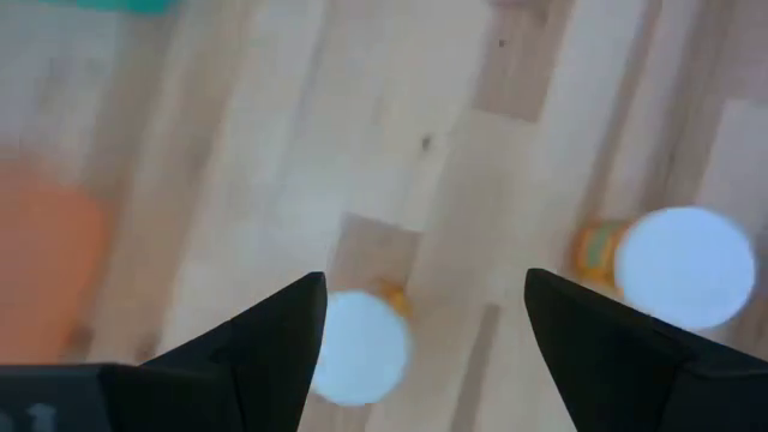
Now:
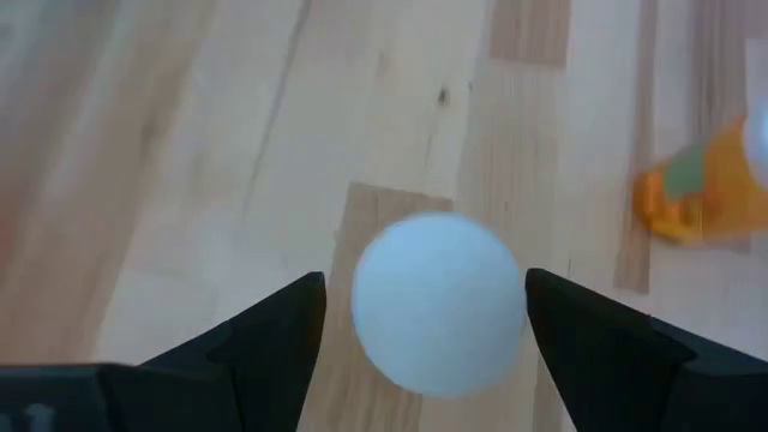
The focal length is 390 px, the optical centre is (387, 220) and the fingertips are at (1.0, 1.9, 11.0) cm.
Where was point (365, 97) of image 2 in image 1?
[361, 140]
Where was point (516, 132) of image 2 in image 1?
[484, 180]
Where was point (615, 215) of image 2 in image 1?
[553, 263]
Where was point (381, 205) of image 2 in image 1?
[365, 233]
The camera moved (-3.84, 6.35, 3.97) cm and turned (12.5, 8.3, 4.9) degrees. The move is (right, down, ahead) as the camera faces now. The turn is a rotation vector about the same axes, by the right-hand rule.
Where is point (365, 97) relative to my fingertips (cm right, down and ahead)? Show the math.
Same point in image 1: (361, 140)
Lens distortion: small
With the camera's turn undone = (361, 140) rotated by (-12.5, -8.3, -4.9) degrees = (301, 230)
Shift in y = 230 - 97 = 133 px
Pixels from centre = 230 - 220 = 10 px
Depth = (focal length × move down - pixels from centre × move ahead) / shift = (390 × 6.35 - 10 × 3.97) / 133 = (2476.5 - 39.7) / 133 = 2436.8 / 133 = 18.3 cm
Right of the camera = (x - centre x) × depth / focal length = (365 - 387) × 18.3 / 390 = -1.0 cm
Down from the camera = (y - centre y) × depth / focal length = (97 - 220) × 18.3 / 390 = -5.8 cm
From the fingertips = (right, down, depth) - fingertips = (-1.0, -5.8, 18.3) - (1.0, 1.9, 11.0) = (-2.0, -7.7, 7.3) cm
Between the fingers? no
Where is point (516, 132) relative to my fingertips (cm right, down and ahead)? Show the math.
Same point in image 1: (484, 180)
Lens distortion: small
With the camera's turn undone = (484, 180) rotated by (-12.5, -8.3, -4.9) degrees = (425, 260)
Shift in y = 260 - 132 = 128 px
Pixels from centre = 260 - 220 = 40 px
Depth = (focal length × move down - pixels from centre × move ahead) / shift = (390 × 6.35 - 40 × 3.97) / 128 = (2476.5 - 158.8) / 128 = 2317.7 / 128 = 18.1 cm
Right of the camera = (x - centre x) × depth / focal length = (516 - 387) × 18.1 / 390 = 6.0 cm
Down from the camera = (y - centre y) × depth / focal length = (132 - 220) × 18.1 / 390 = -4.1 cm
From the fingertips = (right, down, depth) - fingertips = (6.0, -4.1, 18.1) - (1.0, 1.9, 11.0) = (5.0, -6.0, 7.1) cm
Between the fingers? no
